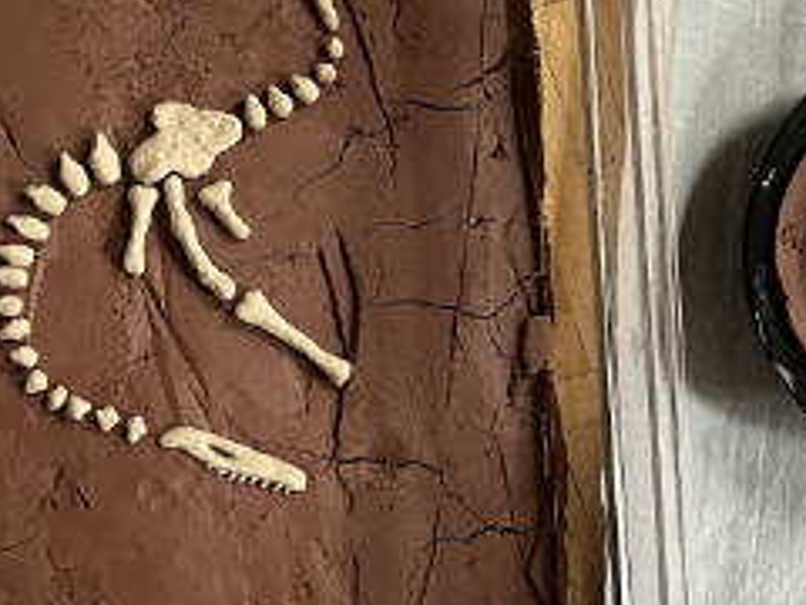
- Planning a pinch grasp on the white bone piece at (233, 458): how wide is it in cm? Digits only.
= 1.1
- Sanity check: how long is the white bone piece at (233, 458) really in cm? Digits only.
= 4.7
- If I'm looking through this camera, how far away is the white bone piece at (233, 458) in cm? Digits only.
= 56.4
